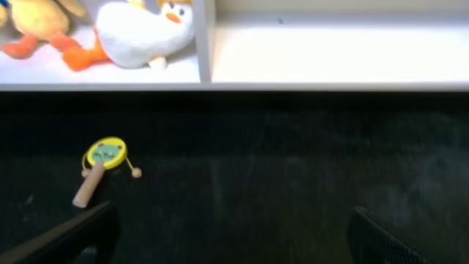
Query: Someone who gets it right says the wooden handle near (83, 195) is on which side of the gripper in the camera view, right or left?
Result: Left
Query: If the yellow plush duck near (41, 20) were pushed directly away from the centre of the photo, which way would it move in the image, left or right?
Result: Left
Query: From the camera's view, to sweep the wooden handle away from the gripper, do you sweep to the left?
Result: Yes
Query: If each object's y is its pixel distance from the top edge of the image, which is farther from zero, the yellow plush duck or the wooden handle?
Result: The wooden handle
